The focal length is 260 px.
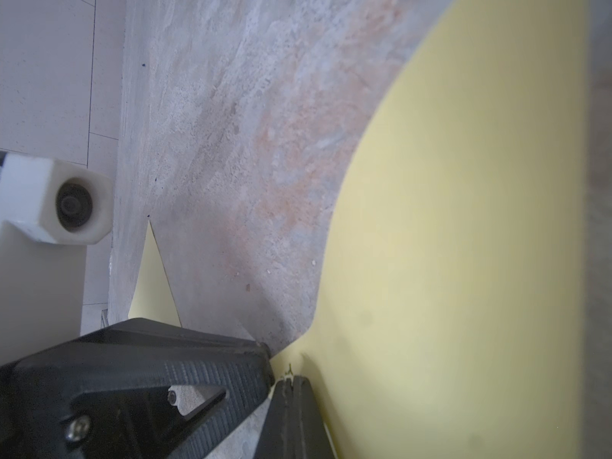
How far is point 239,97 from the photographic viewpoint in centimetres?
14.4

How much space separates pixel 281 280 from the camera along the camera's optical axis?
10.9 centimetres

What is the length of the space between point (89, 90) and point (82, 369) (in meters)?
0.632

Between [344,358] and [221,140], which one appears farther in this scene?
[221,140]

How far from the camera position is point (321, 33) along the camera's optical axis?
0.101 m

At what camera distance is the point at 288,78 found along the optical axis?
114 millimetres

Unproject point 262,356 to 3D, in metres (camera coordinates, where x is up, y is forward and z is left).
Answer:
(-0.050, 0.104, 0.018)

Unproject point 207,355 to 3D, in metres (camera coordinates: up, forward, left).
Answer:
(-0.046, 0.096, 0.038)

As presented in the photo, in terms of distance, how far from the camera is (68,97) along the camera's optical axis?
1.589 ft

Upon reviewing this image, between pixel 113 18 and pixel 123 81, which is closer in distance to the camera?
pixel 123 81

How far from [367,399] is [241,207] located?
0.099 meters

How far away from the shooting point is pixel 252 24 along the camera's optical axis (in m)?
0.138

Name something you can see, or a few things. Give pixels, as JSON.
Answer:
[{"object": "bowed yellow sheet", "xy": [452, 259]}]

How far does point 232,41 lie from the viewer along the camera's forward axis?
0.153m

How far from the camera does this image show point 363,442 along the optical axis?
0.245 feet

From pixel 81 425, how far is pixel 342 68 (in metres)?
0.154

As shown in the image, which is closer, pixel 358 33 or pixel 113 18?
pixel 358 33

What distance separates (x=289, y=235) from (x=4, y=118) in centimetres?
64.6
